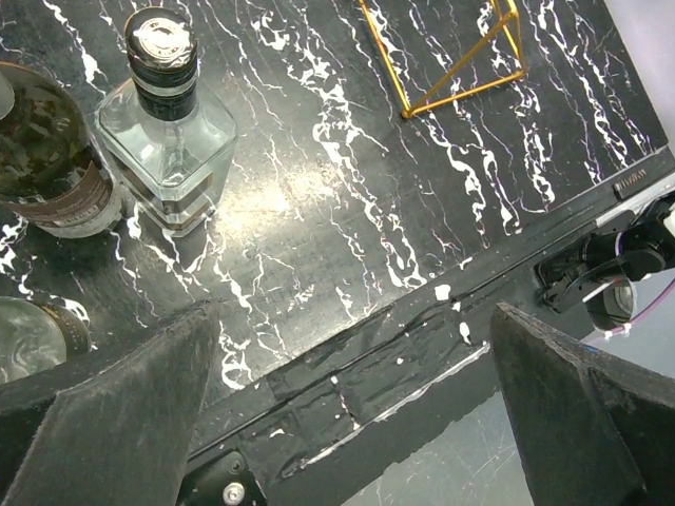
Measured at the fingertips, my distance to the dark bottle located at <5, 132> is 8.1 inches.
